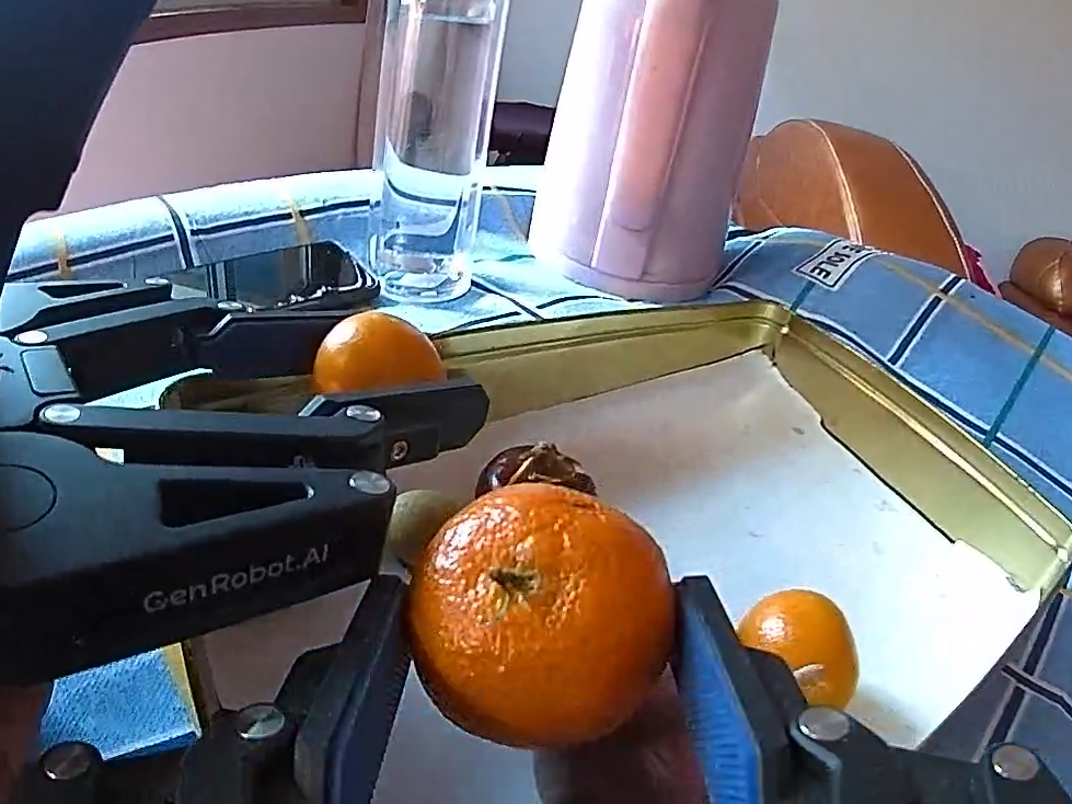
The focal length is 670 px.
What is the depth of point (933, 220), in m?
1.120
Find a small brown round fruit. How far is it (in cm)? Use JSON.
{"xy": [542, 462], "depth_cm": 22.0}
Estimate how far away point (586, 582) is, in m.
0.101
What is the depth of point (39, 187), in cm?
6.1
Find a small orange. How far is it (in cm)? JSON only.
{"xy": [542, 596], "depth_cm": 9.9}
